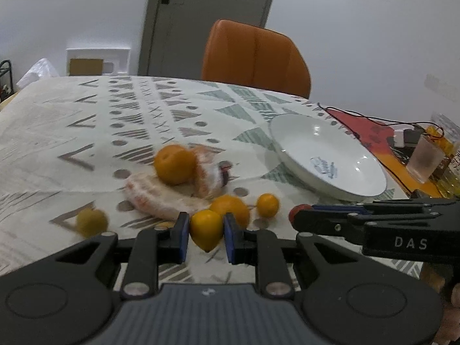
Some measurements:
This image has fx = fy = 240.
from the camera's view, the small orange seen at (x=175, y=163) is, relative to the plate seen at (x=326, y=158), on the left.
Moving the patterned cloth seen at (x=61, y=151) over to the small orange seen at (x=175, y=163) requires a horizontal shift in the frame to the right.
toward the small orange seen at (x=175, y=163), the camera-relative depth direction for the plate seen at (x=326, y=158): closer
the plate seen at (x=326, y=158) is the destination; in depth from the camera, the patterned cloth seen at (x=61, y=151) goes farther
